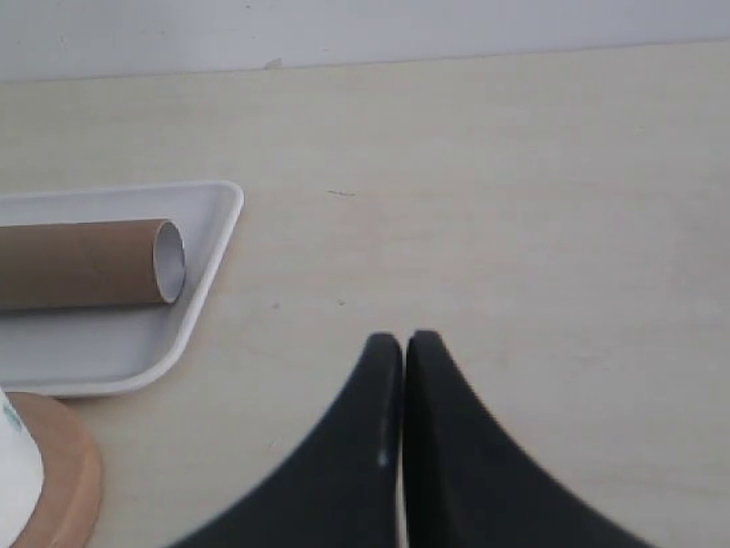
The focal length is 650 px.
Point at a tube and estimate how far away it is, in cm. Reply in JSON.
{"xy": [77, 264], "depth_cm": 37.5}
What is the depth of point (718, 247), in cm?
39.3
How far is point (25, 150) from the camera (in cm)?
60.5
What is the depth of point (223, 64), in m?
0.700
